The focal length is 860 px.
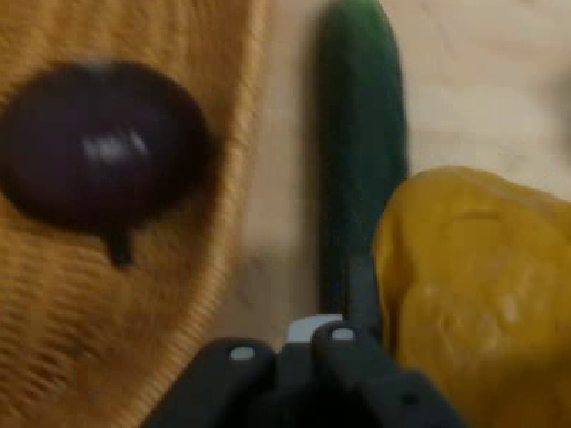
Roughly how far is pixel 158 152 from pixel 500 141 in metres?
0.161

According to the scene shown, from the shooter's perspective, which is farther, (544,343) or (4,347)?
(4,347)

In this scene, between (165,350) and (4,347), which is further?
(4,347)

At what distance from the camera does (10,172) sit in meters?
0.325

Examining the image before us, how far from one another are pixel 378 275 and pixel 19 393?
228 millimetres

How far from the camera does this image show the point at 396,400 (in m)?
0.115

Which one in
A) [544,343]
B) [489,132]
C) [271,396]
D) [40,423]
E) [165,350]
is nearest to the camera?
[271,396]

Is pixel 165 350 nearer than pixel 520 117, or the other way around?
pixel 165 350

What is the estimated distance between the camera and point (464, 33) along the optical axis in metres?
0.410

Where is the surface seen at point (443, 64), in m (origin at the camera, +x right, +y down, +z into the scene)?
(0.075, -0.071, 0.405)

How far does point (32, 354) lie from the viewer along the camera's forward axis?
0.365 metres

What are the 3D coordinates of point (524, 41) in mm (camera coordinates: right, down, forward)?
(115, -83, 408)

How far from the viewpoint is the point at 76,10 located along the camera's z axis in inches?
16.27

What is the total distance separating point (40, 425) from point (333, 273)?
129 millimetres

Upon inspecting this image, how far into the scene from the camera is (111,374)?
1.150 feet

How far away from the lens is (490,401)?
0.157 m

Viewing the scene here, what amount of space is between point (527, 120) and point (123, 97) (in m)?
0.187

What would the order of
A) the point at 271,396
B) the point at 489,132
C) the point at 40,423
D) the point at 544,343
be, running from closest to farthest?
the point at 271,396 → the point at 544,343 → the point at 40,423 → the point at 489,132

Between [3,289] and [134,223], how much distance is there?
7.2 cm

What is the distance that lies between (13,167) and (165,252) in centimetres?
7.6

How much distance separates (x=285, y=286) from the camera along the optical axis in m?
0.374

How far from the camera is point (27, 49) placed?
16.05 inches

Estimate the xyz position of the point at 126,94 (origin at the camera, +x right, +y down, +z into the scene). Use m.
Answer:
(-0.059, -0.045, 0.326)
